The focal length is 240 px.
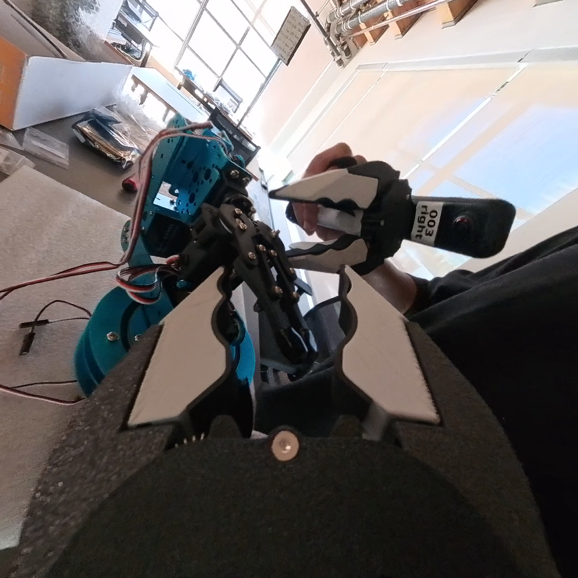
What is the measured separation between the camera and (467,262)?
4.991ft

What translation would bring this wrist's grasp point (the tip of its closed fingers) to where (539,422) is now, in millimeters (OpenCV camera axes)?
(165, 102, 7)

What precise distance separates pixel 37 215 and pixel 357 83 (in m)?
5.266

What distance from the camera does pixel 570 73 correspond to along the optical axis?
1533 mm

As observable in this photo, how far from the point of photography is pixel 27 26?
31.6 centimetres

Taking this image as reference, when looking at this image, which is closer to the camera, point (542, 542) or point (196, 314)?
point (542, 542)

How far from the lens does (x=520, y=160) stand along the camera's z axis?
1.564 metres

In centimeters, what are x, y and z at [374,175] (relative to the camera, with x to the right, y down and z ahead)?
(7.0, -9.3, 19.8)

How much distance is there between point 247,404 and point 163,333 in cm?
14.6

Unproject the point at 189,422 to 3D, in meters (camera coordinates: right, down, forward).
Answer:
(-0.025, 0.034, 0.062)

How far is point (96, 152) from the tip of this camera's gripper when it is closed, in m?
0.412

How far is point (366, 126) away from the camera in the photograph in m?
3.252

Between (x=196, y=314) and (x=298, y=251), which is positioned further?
(x=298, y=251)

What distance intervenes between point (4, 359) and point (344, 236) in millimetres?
264

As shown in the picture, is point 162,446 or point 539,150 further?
point 539,150

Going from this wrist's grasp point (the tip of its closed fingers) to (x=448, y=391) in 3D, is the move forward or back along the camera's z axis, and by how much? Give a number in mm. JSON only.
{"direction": "back", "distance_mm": 86}

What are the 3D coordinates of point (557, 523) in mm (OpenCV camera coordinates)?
(153, 133, 138)

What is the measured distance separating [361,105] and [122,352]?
4.651 m

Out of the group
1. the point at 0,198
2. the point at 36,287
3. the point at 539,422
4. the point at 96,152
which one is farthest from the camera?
the point at 96,152

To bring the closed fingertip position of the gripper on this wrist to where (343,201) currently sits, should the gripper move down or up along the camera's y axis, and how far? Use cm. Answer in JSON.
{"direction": "up", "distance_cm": 5.4}

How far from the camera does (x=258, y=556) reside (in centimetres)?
3.8

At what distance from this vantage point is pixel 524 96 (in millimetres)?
1704

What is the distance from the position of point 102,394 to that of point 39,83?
42.1cm

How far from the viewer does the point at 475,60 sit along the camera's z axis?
2137mm

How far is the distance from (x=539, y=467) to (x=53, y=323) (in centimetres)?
35.9

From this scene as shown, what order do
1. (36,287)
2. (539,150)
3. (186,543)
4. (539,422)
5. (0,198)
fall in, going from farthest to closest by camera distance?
(539,150) > (0,198) > (36,287) > (539,422) > (186,543)

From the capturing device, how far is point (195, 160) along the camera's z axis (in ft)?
0.560
